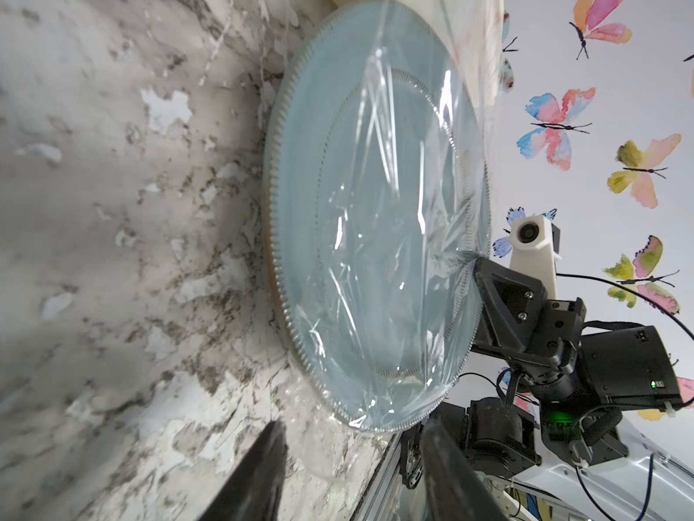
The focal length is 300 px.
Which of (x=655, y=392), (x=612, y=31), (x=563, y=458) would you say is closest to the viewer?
(x=655, y=392)

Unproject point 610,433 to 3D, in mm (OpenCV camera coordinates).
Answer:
(263, 162, 292)

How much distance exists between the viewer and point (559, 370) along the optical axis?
23.4 cm

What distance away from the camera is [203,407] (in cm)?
11.2

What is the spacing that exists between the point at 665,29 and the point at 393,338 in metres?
0.78

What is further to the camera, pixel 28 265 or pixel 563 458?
pixel 563 458

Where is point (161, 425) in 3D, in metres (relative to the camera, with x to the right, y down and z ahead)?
(-0.061, 0.050, 0.097)

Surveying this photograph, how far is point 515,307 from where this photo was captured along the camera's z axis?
251mm

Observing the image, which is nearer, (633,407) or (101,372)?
(101,372)

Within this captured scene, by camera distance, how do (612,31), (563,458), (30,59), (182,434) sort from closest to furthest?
(30,59)
(182,434)
(563,458)
(612,31)

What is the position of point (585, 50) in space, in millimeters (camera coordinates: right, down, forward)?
(473, -389, 587)

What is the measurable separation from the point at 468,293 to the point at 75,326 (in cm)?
22.5

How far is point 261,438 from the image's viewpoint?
0.272 ft

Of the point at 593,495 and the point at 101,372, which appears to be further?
the point at 593,495

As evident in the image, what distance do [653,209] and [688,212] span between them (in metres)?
0.05

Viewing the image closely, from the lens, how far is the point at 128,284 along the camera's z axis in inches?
3.36

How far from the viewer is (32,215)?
0.220 ft

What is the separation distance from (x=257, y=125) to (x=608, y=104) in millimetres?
750

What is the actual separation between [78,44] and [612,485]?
496mm

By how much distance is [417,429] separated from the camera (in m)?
0.43

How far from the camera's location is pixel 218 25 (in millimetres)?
104

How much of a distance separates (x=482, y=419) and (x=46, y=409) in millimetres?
458

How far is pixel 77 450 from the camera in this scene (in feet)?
0.25
